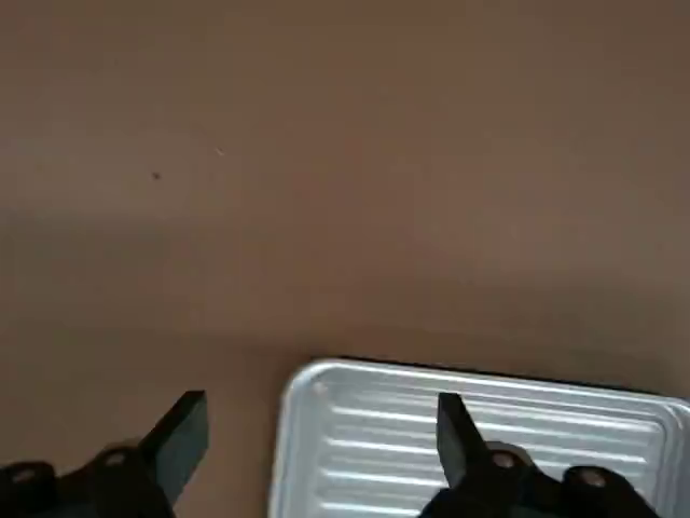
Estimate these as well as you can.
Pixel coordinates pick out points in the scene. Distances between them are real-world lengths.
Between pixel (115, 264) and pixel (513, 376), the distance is 0.246 meters.
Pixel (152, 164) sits 0.242 meters from the camera.
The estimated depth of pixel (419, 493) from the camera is 0.255 meters.
